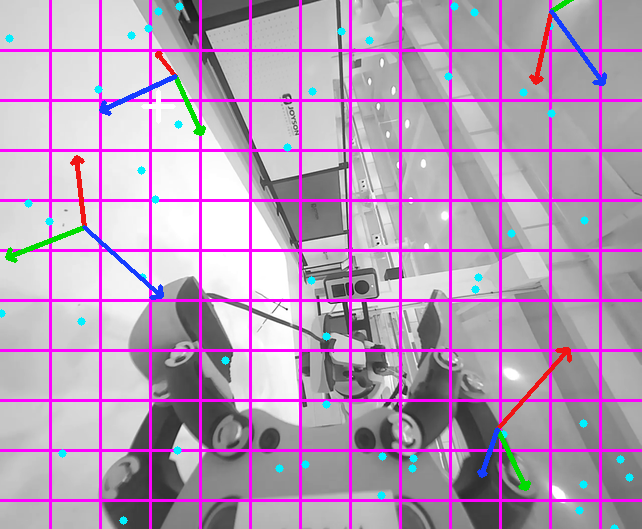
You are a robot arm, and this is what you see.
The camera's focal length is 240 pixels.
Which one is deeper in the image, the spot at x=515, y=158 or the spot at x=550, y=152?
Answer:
the spot at x=515, y=158
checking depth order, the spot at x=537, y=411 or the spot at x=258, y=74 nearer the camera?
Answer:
the spot at x=258, y=74
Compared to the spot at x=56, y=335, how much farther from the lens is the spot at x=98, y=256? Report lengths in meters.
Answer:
roughly 0.03 m
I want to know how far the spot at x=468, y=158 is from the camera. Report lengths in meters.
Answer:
roughly 4.47 m
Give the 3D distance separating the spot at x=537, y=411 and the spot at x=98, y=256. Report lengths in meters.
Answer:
roughly 5.35 m
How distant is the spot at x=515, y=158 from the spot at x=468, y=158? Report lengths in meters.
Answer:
roughly 0.81 m
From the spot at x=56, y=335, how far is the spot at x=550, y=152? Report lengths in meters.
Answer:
roughly 5.28 m
